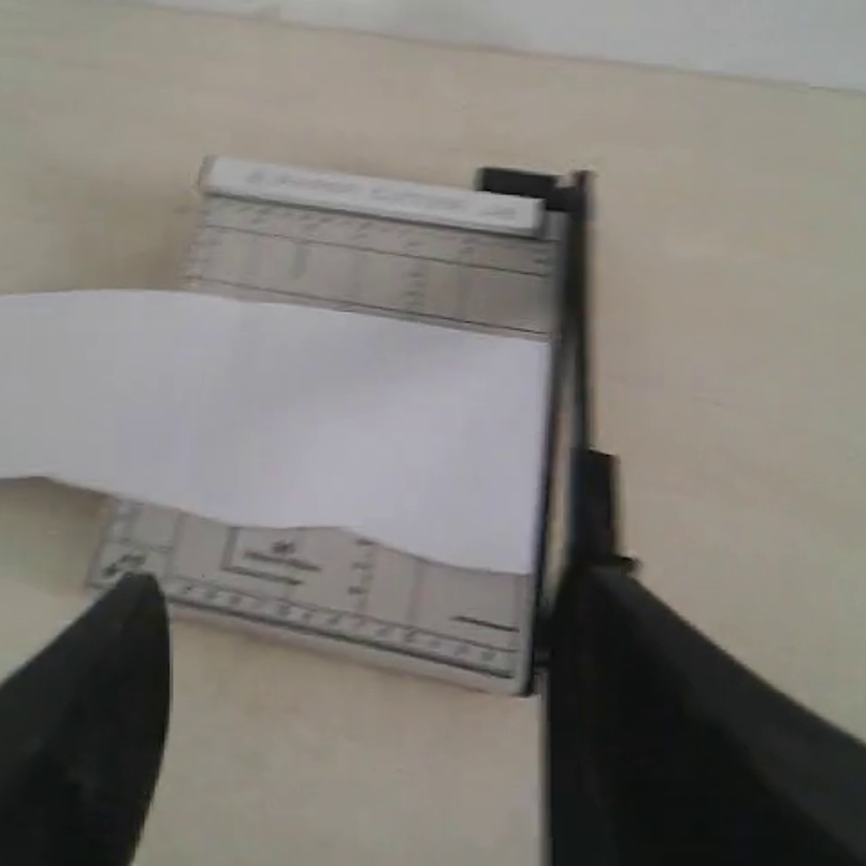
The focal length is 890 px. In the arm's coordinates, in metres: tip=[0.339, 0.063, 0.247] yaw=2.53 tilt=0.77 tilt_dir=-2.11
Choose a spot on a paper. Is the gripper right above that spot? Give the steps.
Paper: at (240, 414)
Where the gripper would land: (399, 743)
Gap right in the image ~ -0.069 m
Gap up in the image ~ 0.133 m
Image right, in the arm's axes = (cos(yaw), sin(yaw)) = (cos(2.53), sin(2.53)) = (-0.819, 0.574)
Image up, in the arm's axes = (-sin(yaw), cos(yaw)) = (-0.574, -0.819)
Move = gap right * image right + gap up * image up = -0.069 * (-0.819, 0.574) + 0.133 * (-0.574, -0.819) = (-0.020, -0.149) m
New position = tip + move = (0.339, 0.063) + (-0.020, -0.149) = (0.319, -0.086) m
Distance to move = sqrt((-0.020)**2 + (-0.149)**2) = 0.150 m
Lined up (within 0.02 m)? 0.150 >= 0.02, so no
